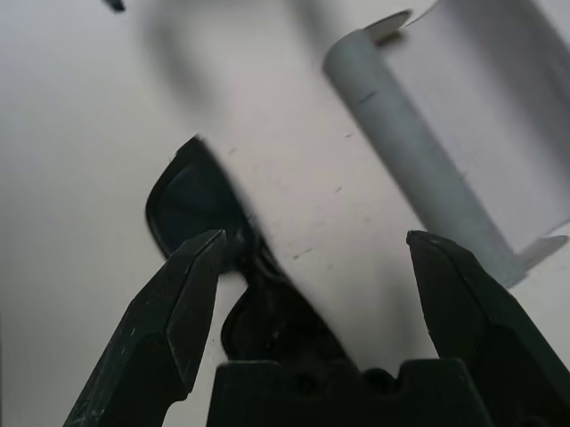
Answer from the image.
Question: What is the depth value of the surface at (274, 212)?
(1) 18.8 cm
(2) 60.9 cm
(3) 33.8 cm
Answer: 1

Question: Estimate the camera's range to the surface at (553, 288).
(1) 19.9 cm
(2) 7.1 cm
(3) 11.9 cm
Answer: 1

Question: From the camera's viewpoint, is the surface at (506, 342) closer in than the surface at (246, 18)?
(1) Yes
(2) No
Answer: 1

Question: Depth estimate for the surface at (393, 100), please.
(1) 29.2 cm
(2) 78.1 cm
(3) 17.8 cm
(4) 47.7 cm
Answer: 3

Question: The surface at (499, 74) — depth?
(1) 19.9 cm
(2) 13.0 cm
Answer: 1

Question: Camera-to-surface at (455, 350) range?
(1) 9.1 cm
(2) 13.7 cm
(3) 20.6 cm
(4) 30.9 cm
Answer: 1

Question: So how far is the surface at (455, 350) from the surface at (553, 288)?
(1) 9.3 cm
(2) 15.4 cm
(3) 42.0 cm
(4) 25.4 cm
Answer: 2

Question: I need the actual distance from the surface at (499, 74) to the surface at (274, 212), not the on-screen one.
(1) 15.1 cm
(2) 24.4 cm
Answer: 1

